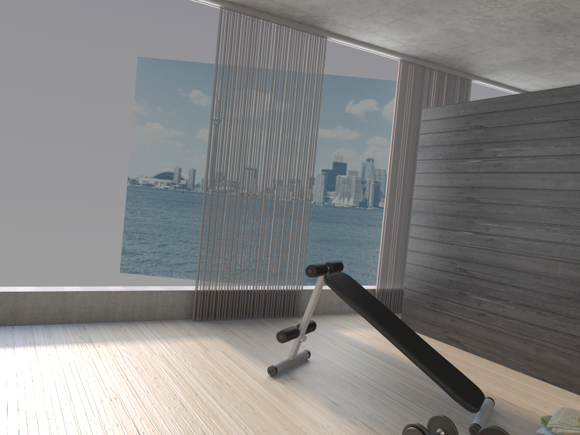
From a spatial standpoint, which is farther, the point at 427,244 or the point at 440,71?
the point at 440,71

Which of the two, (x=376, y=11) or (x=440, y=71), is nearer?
(x=376, y=11)

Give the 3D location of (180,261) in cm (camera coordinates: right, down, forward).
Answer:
(-744, 300, 3429)

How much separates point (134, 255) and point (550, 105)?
109 feet

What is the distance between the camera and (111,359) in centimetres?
325

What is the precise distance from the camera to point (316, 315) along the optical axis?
507cm

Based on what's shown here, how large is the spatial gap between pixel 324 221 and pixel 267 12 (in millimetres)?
29925

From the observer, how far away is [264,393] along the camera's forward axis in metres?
2.92

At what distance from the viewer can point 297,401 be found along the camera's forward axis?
2.86m

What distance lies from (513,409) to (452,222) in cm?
181

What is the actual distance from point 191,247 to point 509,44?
102ft

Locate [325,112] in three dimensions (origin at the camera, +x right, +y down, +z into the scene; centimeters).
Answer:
(239, -709, 3390)

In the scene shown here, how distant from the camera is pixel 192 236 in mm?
34240

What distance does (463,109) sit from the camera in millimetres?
4447

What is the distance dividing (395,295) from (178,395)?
3.26m

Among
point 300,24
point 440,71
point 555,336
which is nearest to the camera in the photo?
point 555,336

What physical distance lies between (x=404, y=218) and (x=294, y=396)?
304 centimetres

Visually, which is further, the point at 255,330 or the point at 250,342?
the point at 255,330

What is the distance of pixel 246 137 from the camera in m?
4.50

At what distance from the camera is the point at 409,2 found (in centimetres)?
394

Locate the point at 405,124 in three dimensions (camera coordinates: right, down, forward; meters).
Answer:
(1.24, -1.00, 5.40)

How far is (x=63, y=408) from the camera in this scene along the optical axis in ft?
8.19

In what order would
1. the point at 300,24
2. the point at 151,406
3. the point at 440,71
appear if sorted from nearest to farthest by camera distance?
the point at 151,406
the point at 300,24
the point at 440,71
